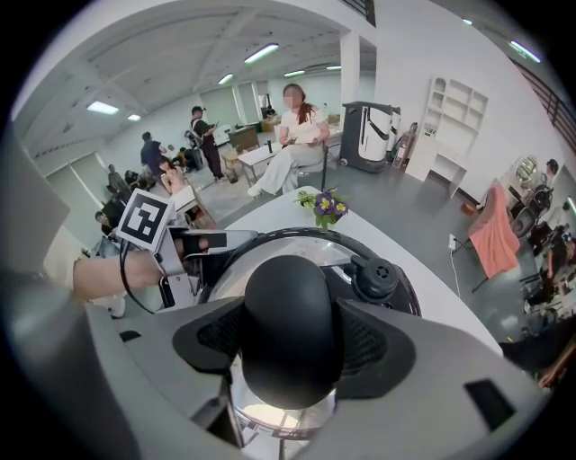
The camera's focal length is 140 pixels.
I need to know: is the surface at 179,243 over 0.06 metres from the camera? Return JSON.
Answer:
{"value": true}
I wonder if the surface at 193,182 is further away from the camera than the surface at 223,242. Return JSON.
Answer:
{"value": true}
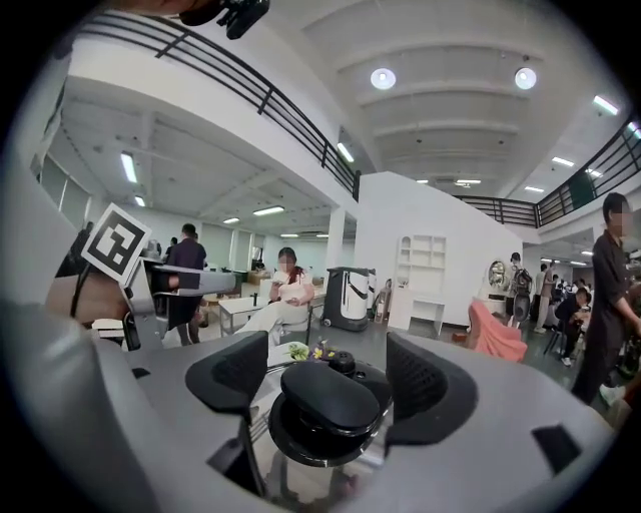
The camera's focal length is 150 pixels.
I need to know: is the surface at 332,247 over 1 metre from the camera? Return JSON.
Answer:
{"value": true}
I wonder if the surface at 342,302 is further away from the camera than the surface at 391,249. Return JSON.
Answer:
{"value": false}
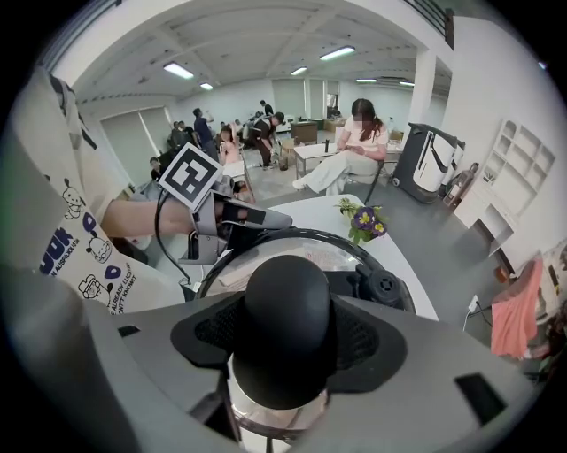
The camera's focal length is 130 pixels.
I need to know: is the white table located at 306,211 over 0.8 metres from the camera? Return JSON.
Answer:
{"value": false}
I wonder if the surface at 217,124 is further away from the camera than the surface at 335,218. Return JSON.
Answer:
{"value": true}
